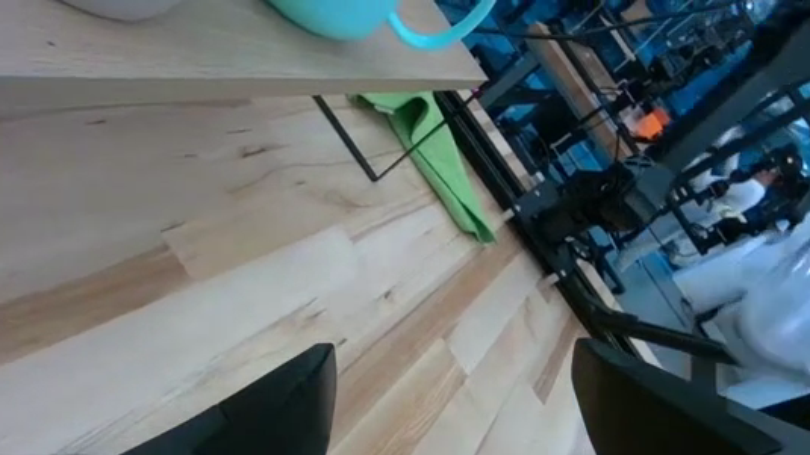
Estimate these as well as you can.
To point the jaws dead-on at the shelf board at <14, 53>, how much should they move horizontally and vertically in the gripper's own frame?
Left: 10.7 cm, then up: 6.6 cm.

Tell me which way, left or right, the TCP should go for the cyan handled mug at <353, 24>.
Left.

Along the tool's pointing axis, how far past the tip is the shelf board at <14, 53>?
~3.4 cm.

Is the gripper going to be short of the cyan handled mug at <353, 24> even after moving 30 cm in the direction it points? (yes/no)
No.

